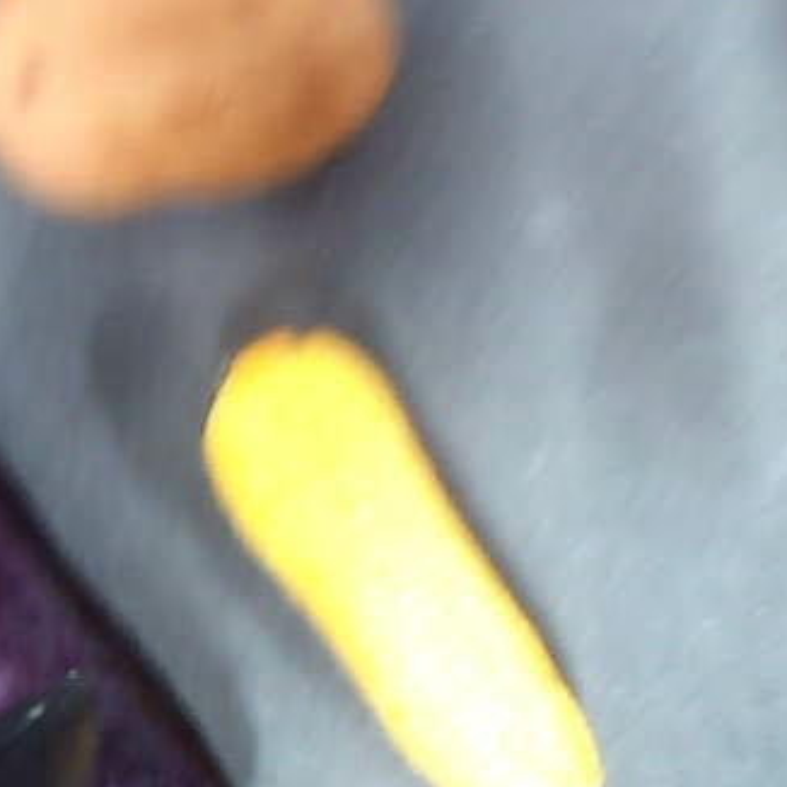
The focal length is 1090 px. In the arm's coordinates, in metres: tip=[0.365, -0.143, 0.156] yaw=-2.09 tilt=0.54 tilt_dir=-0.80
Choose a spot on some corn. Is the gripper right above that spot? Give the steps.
Corn: pixel (399, 590)
Spot straight below the gripper: (390, 685)
Offset right in the image ≈ 0.001 m
Offset up in the image ≈ 0.020 m
Image right, in the arm's axes = (cos(yaw), sin(yaw)) = (cos(-2.09), sin(-2.09)) = (-0.496, -0.868)
Image up, in the arm's axes = (-sin(yaw), cos(yaw)) = (0.868, -0.496)
Move = offset right × image right + offset up × image up = 0.001 × (-0.496, -0.868) + 0.020 × (0.868, -0.496) = (0.017, -0.011) m
Target = tip + move = (0.365, -0.143) + (0.017, -0.011) = (0.382, -0.154) m
Distance to move = √(0.017² + (-0.011)²) = 0.02025 m
Lined up (within 0.02 m)? 0.02025 ≥ 0.02, so no
